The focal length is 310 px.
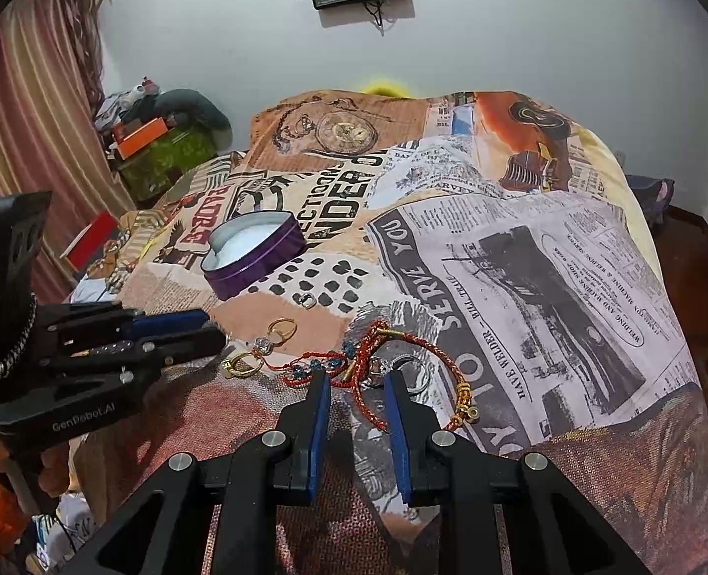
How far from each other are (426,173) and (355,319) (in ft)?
0.70

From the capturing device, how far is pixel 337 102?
622 mm

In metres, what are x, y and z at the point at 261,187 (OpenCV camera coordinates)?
(-0.135, -0.148, 0.419)

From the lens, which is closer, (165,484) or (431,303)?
(165,484)

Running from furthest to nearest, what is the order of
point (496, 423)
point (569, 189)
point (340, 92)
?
point (340, 92), point (569, 189), point (496, 423)

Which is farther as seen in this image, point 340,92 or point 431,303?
point 340,92

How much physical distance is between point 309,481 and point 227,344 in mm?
137

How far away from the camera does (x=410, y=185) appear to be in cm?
32.2

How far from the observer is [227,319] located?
19.8cm

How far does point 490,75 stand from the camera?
1015mm

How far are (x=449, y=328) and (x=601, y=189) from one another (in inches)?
17.48

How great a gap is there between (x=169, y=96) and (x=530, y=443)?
1.85 metres

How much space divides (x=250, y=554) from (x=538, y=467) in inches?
2.79

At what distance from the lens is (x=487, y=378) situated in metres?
0.14

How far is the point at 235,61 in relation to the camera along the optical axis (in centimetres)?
120.3

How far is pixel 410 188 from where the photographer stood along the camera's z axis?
0.31 m

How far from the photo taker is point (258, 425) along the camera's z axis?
0.13 meters

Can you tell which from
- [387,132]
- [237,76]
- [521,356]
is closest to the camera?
[521,356]

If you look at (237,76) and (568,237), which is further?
(237,76)

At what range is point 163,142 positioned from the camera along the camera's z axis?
124.2cm

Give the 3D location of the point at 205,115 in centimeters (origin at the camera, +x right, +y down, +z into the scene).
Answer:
(-80.6, -96.2, 134.6)

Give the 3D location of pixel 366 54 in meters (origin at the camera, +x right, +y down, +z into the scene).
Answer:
(0.059, -1.069, 1.097)

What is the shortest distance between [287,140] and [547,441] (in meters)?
0.64
